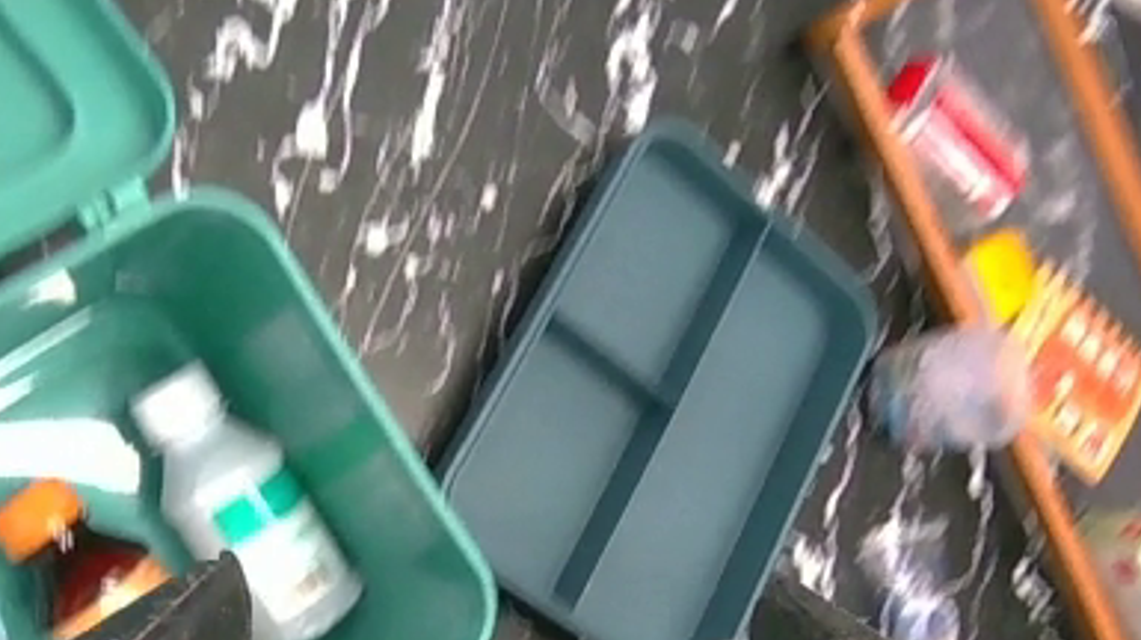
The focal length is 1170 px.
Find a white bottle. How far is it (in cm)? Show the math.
Location: (235, 499)
Edges: (163, 382), (316, 636)
Size in the image = √((316 − 163)² + (636 − 382)²) = 297 px
True size ≈ 10.0 cm
Depth = focal length × true size ÷ size in the image = 1170 × 10.0 ÷ 297 = 39.4 cm
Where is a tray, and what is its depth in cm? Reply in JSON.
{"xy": [641, 440], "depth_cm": 50.9}
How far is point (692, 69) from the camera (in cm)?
55.0
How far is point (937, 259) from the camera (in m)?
0.577
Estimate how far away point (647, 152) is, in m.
0.525
